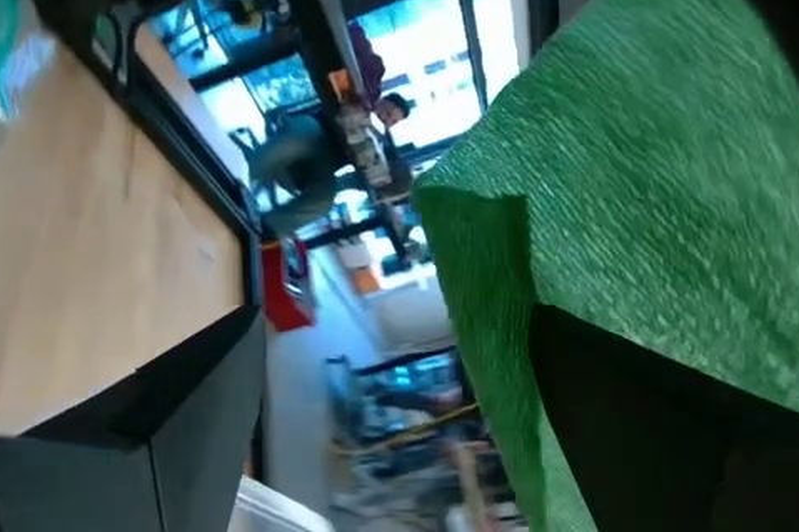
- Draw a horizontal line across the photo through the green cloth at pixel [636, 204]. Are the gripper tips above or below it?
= below
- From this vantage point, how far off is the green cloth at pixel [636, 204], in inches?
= 4.5
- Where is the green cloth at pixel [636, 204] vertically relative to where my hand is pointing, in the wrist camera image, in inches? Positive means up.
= +0.9
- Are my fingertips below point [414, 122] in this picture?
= yes
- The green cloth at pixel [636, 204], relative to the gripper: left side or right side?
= right
